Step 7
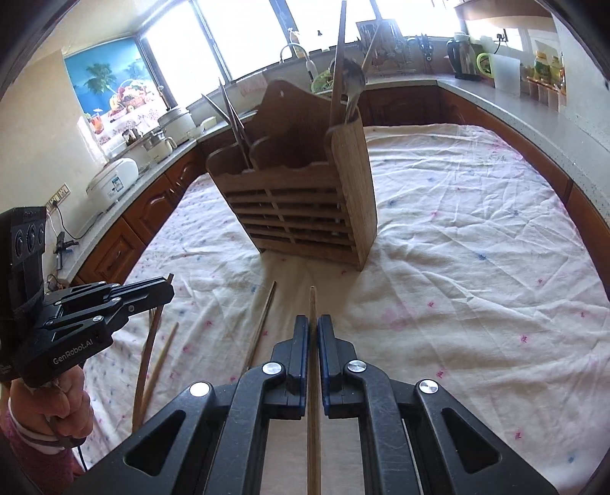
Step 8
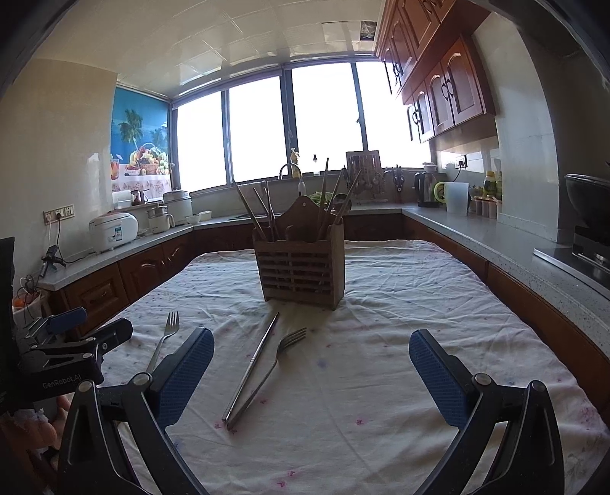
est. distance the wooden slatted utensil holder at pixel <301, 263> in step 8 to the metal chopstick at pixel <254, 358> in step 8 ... 172 millimetres
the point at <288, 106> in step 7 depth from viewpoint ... 189 millimetres
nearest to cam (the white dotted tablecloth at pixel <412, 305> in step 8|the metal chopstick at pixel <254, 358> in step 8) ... The metal chopstick
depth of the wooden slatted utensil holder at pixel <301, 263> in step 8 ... 382 millimetres
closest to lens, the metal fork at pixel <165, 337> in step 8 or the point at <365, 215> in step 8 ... The metal fork at pixel <165, 337> in step 8
